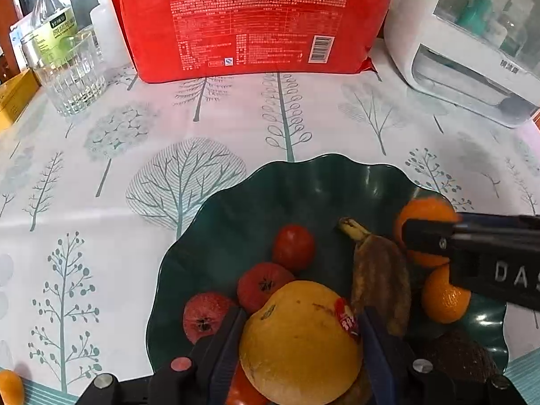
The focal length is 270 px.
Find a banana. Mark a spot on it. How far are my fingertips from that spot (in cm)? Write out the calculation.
Where the fingertips would meet: at (297, 315), depth ≈ 13.1 cm
Banana: at (379, 280), depth ≈ 14.5 cm
Forward = object depth - fingertip depth = 14.5 - 13.1 = 1.4 cm
Right of the fingertips ≈ 4.5 cm
Down from the fingertips ≈ -1.5 cm
Total distance = sqrt(forward^2 + right^2 + down^2) = sqrt(1.4^2 + 4.5^2 + (-1.5)^2) = 4.9 cm
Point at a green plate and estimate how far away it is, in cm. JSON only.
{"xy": [231, 234], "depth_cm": 17.0}
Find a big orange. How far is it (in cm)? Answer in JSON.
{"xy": [444, 302], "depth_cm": 15.2}
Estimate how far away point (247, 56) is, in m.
0.242
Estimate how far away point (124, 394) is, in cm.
6.4
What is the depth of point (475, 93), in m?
0.282
